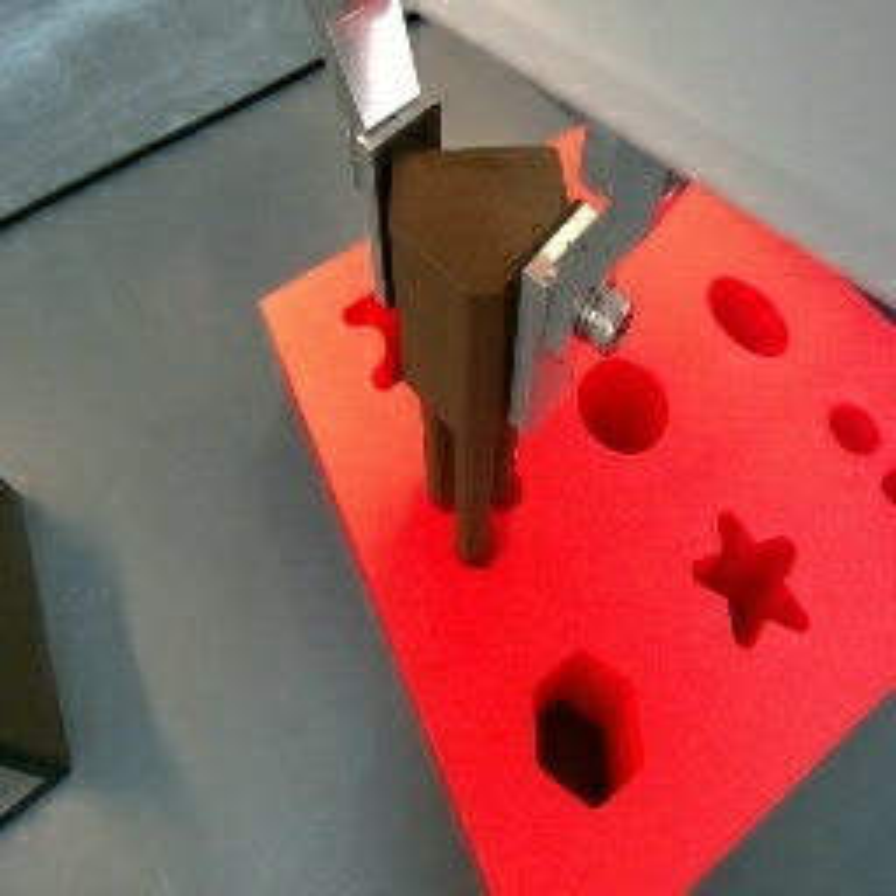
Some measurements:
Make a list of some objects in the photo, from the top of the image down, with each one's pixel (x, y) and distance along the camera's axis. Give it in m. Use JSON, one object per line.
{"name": "dark brown block", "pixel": [463, 225], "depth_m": 0.118}
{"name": "red shape sorting board", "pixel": [687, 600], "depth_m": 0.183}

